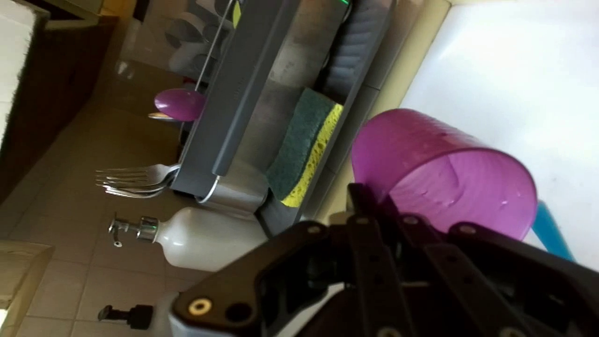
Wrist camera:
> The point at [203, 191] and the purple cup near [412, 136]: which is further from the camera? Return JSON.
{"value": "point at [203, 191]"}
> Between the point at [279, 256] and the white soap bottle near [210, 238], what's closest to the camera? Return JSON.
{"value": "point at [279, 256]"}
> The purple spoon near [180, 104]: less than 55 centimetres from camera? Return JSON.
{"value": true}
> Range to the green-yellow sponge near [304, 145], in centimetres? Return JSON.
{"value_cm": 35.0}
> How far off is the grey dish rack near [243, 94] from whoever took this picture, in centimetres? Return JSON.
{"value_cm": 37.1}
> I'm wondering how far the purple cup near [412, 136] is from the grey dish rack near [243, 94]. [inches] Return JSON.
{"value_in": 9.9}
